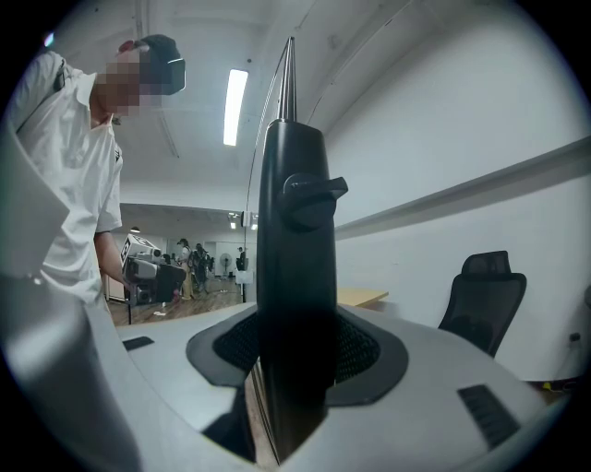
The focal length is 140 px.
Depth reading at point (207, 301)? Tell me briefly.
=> Maybe 2.89 m.
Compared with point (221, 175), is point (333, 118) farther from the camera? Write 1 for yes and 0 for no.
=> 0
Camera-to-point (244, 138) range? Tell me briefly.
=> Its depth is about 2.39 m.
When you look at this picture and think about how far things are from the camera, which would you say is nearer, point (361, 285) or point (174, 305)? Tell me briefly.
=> That would be point (361, 285).
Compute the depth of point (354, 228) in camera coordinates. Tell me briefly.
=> Roughly 1.78 m from the viewpoint.
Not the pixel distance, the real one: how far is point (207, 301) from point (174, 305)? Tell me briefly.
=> My estimate is 0.80 m.
